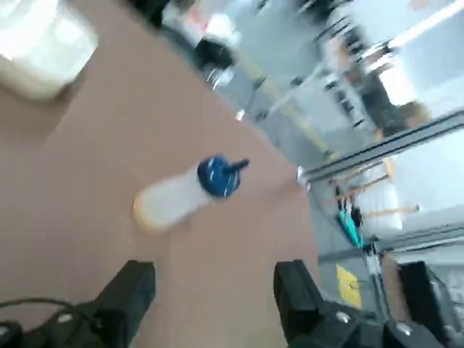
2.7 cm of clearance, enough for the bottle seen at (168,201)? no
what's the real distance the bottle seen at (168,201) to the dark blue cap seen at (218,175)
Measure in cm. about 9.3 cm
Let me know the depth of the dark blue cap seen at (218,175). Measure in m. about 0.337 m
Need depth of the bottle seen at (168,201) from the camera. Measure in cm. about 38.5 cm
